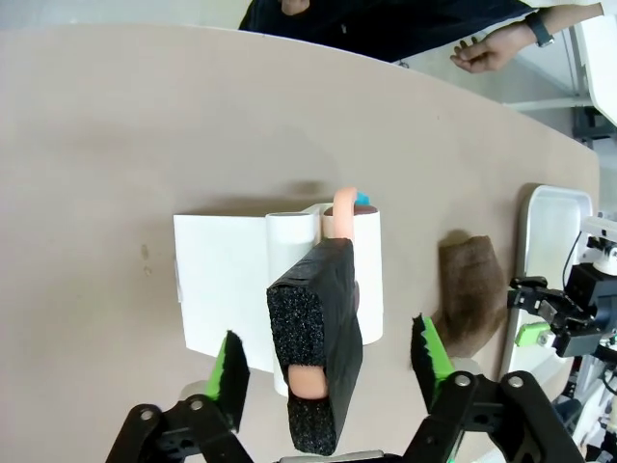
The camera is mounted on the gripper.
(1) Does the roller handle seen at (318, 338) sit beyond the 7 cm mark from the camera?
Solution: yes
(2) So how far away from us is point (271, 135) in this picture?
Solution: 25.7 cm
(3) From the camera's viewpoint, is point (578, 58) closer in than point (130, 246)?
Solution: no
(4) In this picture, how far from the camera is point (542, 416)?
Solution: 7.7 cm
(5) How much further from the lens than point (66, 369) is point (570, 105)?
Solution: 73.6 cm
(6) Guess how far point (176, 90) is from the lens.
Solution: 21.7 cm
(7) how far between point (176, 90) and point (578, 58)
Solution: 135.9 cm
